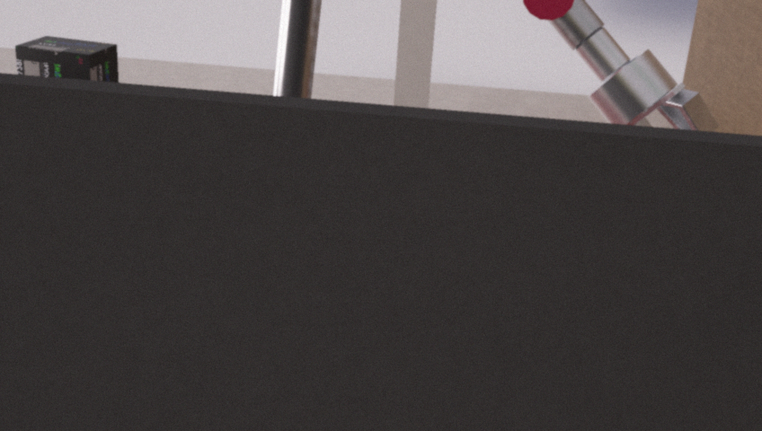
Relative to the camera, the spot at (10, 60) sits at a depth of 543.4 centimetres.
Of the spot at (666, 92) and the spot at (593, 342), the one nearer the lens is the spot at (593, 342).
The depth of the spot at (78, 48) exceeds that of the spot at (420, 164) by 63.3 centimetres.
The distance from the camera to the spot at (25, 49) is 110.7 centimetres.
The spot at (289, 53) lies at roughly 103.1 centimetres from the camera.
